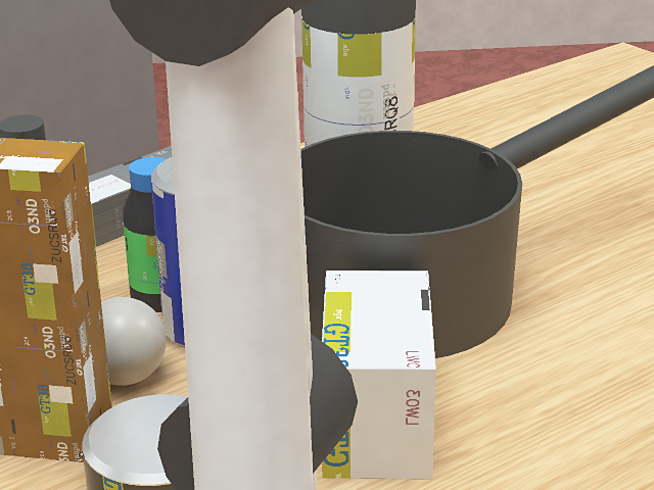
Query: The ball @ column 132, row 340 is how far from the camera, in mm? Roughly is fine. Just the number.
Result: 843
Query: Depth estimate for the pot @ column 439, row 198, please. Report lengths in mm. Roughly is fine. Just the number.
Result: 1012
Query: Using depth, how far is the pot @ column 439, row 198 from the box @ column 383, row 372, in mm? Roughly is fine. Just the number.
Result: 287
Query: Which one is farther, camera-wise: pixel column 452, row 207 or the box @ column 383, row 372?
Result: pixel column 452, row 207
